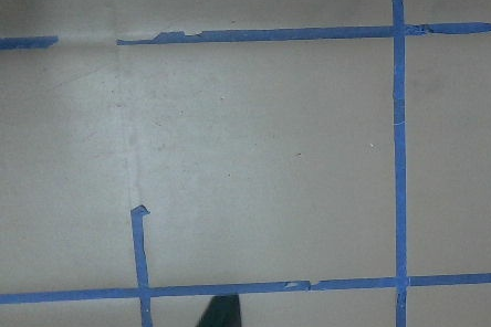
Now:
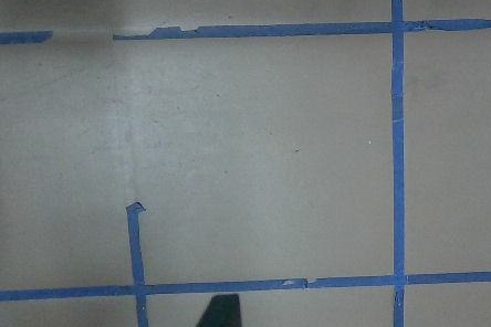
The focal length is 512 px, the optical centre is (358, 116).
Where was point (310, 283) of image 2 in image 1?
[312, 285]
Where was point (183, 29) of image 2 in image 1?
[186, 33]
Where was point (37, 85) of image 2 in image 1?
[42, 89]
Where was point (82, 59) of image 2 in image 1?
[87, 63]
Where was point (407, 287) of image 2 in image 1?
[409, 289]
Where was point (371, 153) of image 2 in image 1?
[372, 155]
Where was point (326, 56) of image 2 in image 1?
[328, 60]
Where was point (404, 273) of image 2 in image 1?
[406, 275]
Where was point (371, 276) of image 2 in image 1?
[373, 278]
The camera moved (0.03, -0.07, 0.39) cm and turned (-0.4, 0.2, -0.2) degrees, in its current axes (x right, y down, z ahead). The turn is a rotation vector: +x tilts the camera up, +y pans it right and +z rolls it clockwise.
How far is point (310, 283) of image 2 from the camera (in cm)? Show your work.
Match in image 1: (312, 285)
Lens distortion: small
Corrected for the turn = (312, 285) rotated by (0.4, -0.2, 0.2) degrees = (310, 281)
Shift in y = 281 - 283 = -2 px, too small to triangulate
Estimated depth ≈ 49.5 cm
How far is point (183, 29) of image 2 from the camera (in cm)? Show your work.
Match in image 1: (186, 33)
Lens distortion: small
Corrected for the turn = (186, 33) rotated by (0.4, -0.2, 0.2) degrees = (184, 29)
Shift in x = 184 - 183 = 1 px, too small to triangulate
Estimated depth ≈ 45.3 cm
